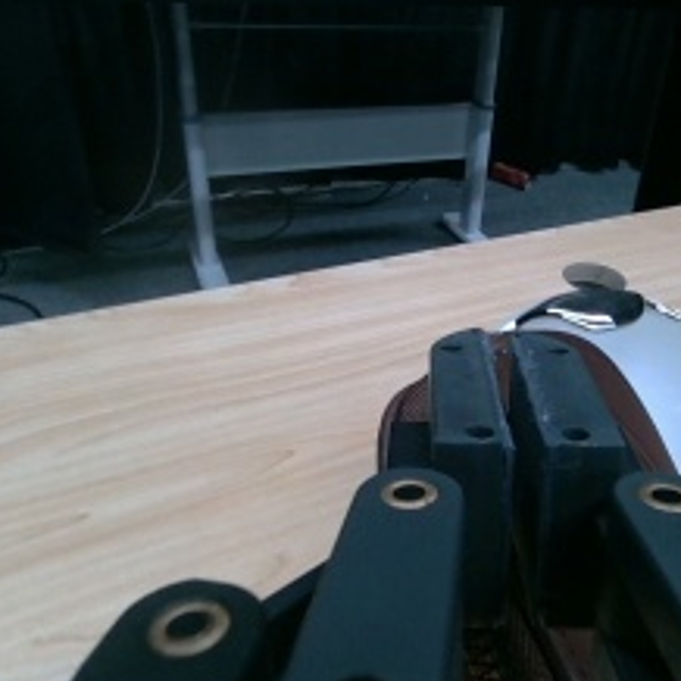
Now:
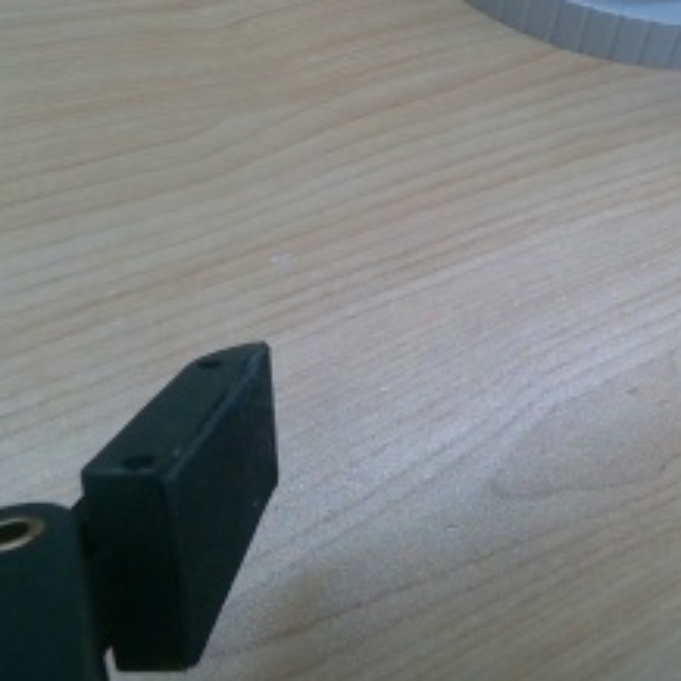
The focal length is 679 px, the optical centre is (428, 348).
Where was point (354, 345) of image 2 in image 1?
out of view
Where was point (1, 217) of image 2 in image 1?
out of view
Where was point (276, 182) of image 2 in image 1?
out of view
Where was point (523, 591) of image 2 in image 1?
out of view
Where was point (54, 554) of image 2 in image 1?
on the gripper
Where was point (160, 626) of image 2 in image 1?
on the gripper
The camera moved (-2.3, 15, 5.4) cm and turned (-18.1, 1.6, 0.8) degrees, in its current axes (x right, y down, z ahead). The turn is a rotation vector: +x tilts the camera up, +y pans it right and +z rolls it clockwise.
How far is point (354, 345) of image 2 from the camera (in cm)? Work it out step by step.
Match in image 1: out of view, so can't triangulate
Depth by eye ≈ 14.8 cm
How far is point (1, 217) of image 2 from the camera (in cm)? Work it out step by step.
Match in image 1: out of view, so can't triangulate
Depth by eye ≈ 16.0 cm
